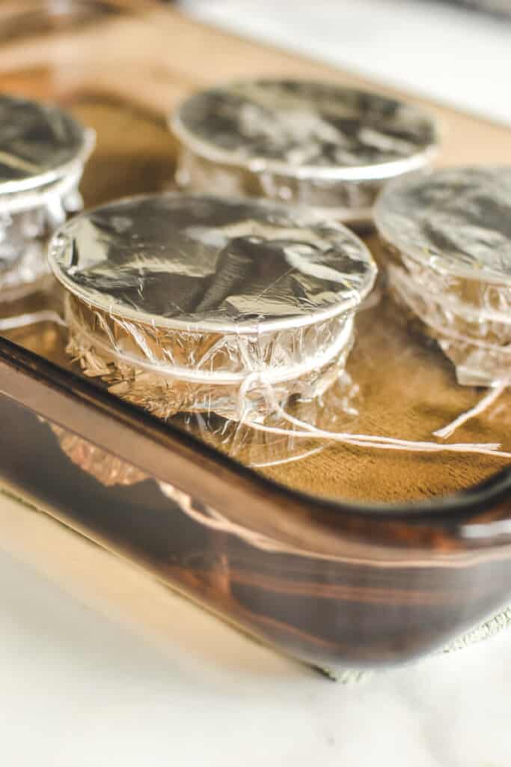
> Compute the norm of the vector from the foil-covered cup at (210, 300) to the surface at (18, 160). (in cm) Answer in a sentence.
The segment joining the foil-covered cup at (210, 300) and the surface at (18, 160) has a length of 11.0 centimetres.
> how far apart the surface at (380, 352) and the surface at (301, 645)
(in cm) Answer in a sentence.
The direct distance between the surface at (380, 352) and the surface at (301, 645) works out to 11.4 centimetres.
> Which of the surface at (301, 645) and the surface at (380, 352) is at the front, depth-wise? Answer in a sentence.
In the depth comparison of the surface at (301, 645) and the surface at (380, 352), the closer one is the surface at (301, 645).
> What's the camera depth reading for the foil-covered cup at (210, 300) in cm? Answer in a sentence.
The camera sees the foil-covered cup at (210, 300) at a depth of 38.5 centimetres.
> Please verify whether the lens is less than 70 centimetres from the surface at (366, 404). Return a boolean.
true
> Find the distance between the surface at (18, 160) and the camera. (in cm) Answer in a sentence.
The surface at (18, 160) lies at roughly 45.8 centimetres from the camera.
